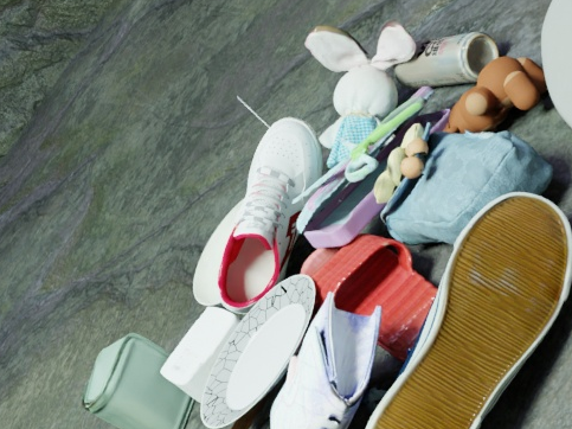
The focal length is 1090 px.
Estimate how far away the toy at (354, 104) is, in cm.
127.3
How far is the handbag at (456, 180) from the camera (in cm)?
104.5
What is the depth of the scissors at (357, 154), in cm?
111.1
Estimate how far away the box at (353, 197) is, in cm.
117.8
